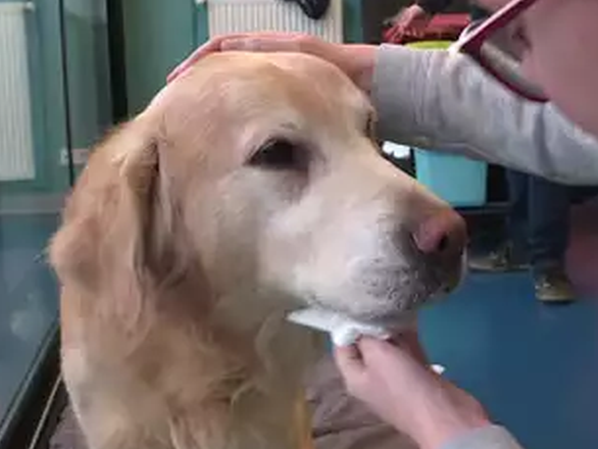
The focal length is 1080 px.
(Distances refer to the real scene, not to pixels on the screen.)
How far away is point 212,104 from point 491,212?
2.74 m

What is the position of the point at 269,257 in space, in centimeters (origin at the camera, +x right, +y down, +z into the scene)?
(-3, 3, 111)

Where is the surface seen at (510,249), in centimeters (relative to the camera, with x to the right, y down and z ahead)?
(69, 8, 349)

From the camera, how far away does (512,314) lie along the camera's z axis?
284cm

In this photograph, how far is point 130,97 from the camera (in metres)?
4.92

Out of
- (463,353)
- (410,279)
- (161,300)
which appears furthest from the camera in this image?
(463,353)

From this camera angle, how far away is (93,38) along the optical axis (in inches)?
172

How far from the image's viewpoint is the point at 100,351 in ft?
3.98

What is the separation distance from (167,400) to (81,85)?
2.84m

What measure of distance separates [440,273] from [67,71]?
2.63m

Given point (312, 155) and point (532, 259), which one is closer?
point (312, 155)

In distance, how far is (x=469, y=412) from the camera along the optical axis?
0.81 meters

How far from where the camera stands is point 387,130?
1279 mm

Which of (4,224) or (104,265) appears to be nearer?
(104,265)

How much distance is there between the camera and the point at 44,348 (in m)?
2.39

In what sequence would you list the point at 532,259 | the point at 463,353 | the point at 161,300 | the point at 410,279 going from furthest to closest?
the point at 532,259
the point at 463,353
the point at 161,300
the point at 410,279

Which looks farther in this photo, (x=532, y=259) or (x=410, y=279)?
(x=532, y=259)

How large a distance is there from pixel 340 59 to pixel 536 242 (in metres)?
1.95

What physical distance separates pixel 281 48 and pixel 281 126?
0.70 feet

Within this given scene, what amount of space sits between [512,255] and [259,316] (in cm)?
241

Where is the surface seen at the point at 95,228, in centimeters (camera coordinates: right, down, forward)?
(-21, 0, 114)

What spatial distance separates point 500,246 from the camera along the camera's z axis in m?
3.64

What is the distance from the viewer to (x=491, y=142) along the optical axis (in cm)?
124
